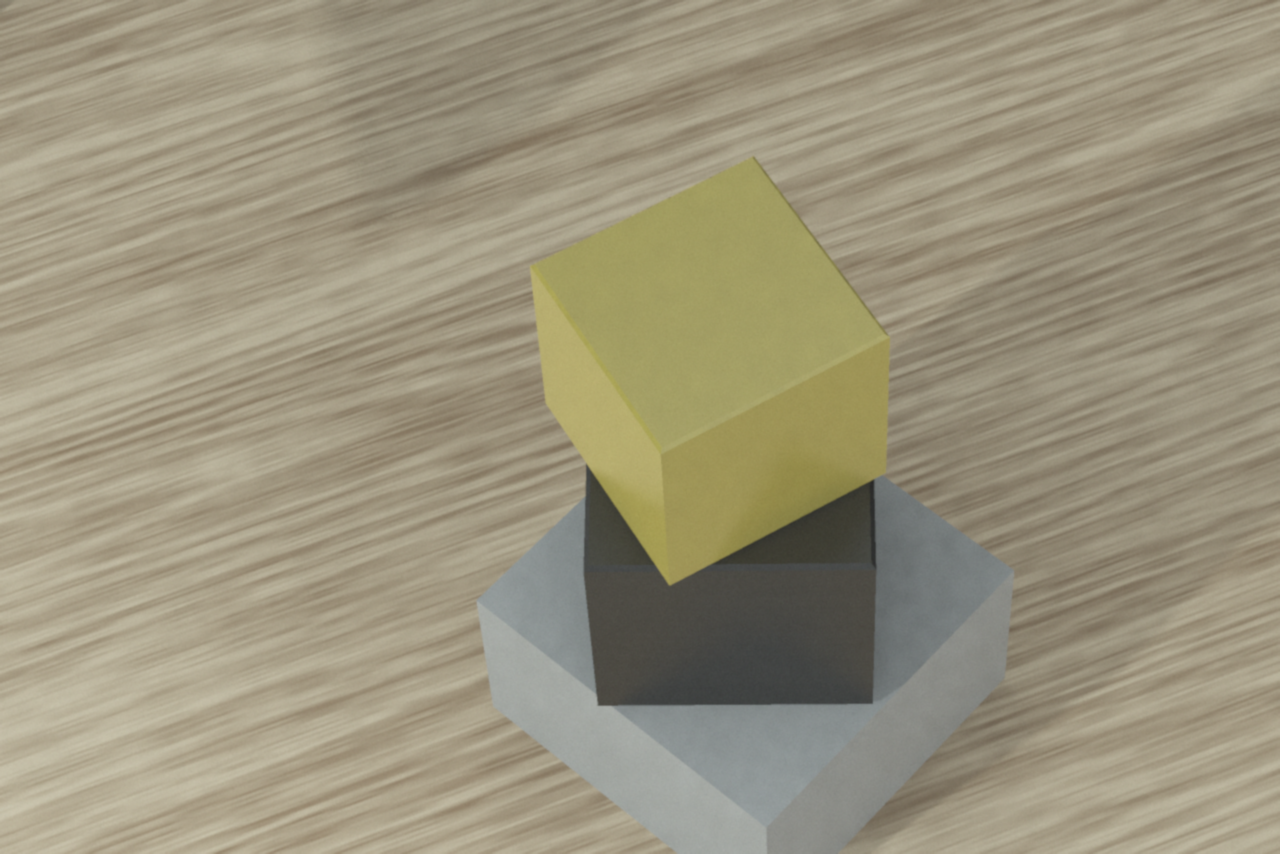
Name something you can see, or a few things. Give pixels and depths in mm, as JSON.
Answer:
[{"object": "cube", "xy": [713, 368], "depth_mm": 509}]

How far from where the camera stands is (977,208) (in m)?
0.67

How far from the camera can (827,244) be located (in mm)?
662

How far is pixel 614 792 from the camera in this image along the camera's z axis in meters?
0.60

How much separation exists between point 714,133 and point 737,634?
5.96 inches

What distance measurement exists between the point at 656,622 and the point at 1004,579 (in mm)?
65

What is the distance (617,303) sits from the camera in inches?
20.31

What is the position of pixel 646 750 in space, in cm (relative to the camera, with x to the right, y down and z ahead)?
(0.1, 5.1, 57.4)

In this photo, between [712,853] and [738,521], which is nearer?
[738,521]

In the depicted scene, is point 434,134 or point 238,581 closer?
point 238,581

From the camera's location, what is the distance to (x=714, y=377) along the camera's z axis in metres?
0.51

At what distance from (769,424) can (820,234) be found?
6.11 inches

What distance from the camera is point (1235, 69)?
67.9 cm

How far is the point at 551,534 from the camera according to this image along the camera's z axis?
0.59 m

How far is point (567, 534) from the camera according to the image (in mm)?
589

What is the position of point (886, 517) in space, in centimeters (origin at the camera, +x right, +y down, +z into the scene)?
(4.0, 1.5, 58.9)

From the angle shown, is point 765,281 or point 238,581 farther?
point 238,581

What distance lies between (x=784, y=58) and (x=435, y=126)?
0.07 m
